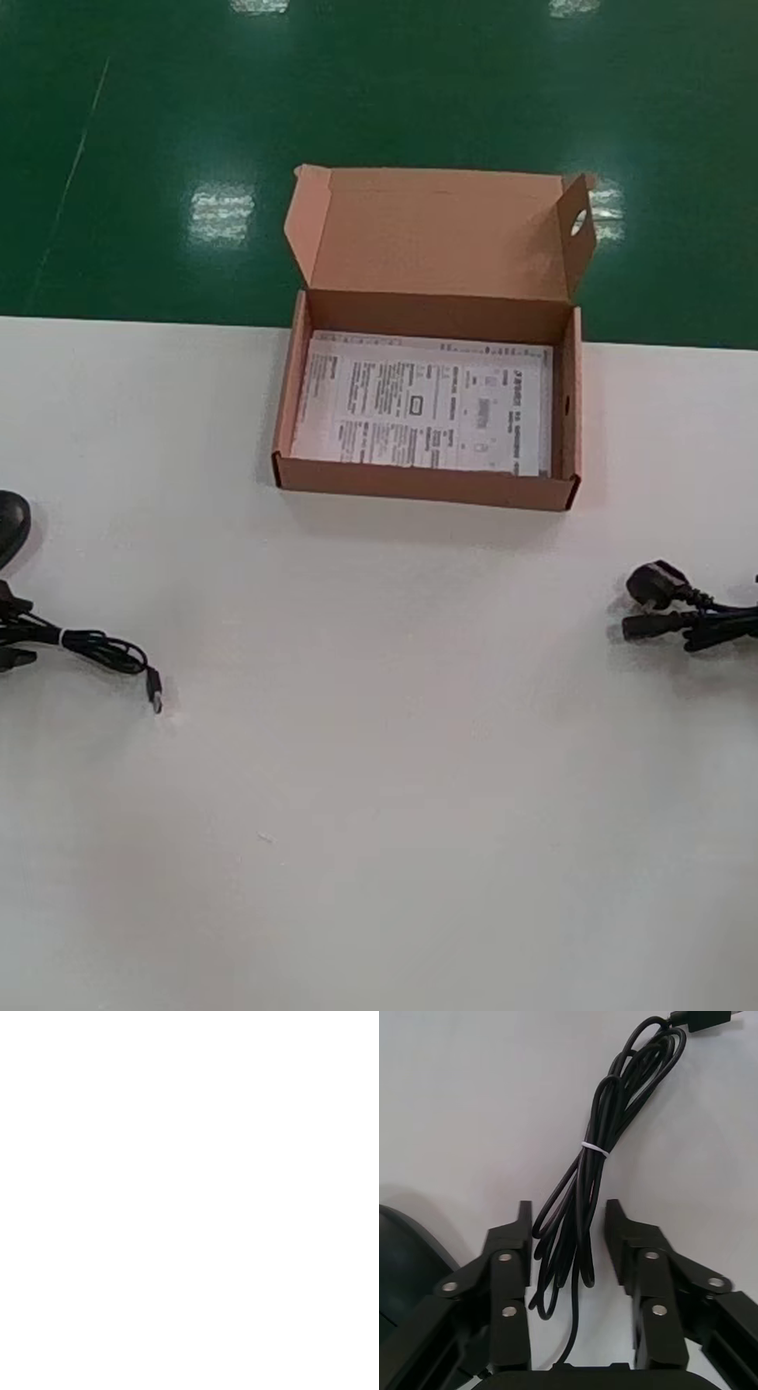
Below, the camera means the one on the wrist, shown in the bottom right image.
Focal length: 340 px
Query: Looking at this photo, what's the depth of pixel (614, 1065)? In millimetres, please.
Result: From the viewpoint of this photo, pixel (614, 1065) is 158 millimetres away.
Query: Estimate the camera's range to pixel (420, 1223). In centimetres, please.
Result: From where the picture was taken, pixel (420, 1223) is about 19.4 centimetres away.
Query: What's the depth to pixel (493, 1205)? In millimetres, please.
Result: Pixel (493, 1205) lies at roughly 188 millimetres from the camera.
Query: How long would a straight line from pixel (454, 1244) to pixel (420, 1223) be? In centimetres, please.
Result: Pixel (420, 1223) lies at a distance from pixel (454, 1244) of about 2.4 centimetres.
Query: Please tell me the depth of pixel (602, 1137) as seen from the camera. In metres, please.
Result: The depth of pixel (602, 1137) is 0.155 metres.
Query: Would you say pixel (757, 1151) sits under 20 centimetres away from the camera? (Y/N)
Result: Y.
